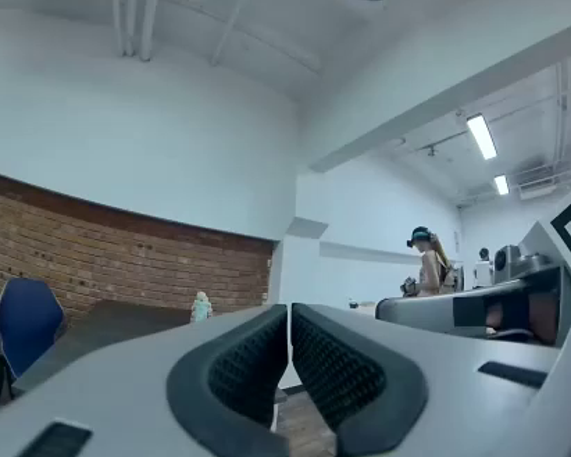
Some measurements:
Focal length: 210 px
Quick sanity check: point (220,209) more than 300 cm out from the camera?
no
For the brick wall at (95,253) and point (311,275), which is farther from the camera?
point (311,275)
So how far away from us is point (395,57) in this picture?
about 125 cm
Which of point (385,31) and point (295,92) is at the front, depth-wise?
point (385,31)
Estimate the camera's range to point (343,46).
about 177 cm
does point (264,90) sit further than 400 cm away from the lens
no
